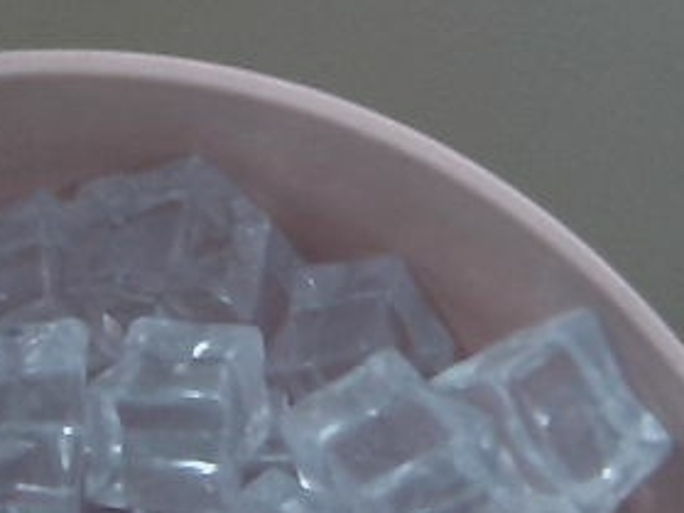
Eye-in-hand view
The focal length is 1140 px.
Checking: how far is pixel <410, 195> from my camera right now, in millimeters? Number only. 166
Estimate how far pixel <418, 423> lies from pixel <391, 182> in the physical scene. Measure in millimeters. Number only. 35
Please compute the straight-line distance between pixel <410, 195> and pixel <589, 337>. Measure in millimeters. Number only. 32
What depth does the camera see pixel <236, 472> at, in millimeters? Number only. 170
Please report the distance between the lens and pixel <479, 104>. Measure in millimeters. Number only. 261
